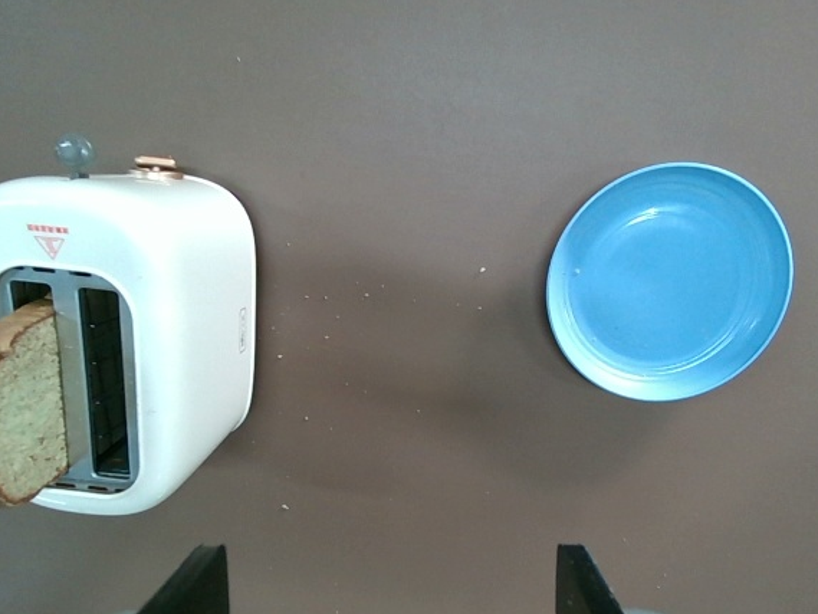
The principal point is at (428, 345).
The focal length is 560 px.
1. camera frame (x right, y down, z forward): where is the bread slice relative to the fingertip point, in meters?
[-0.222, -0.038, 0.145]
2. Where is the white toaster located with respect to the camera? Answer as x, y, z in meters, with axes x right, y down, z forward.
[-0.168, -0.053, 0.324]
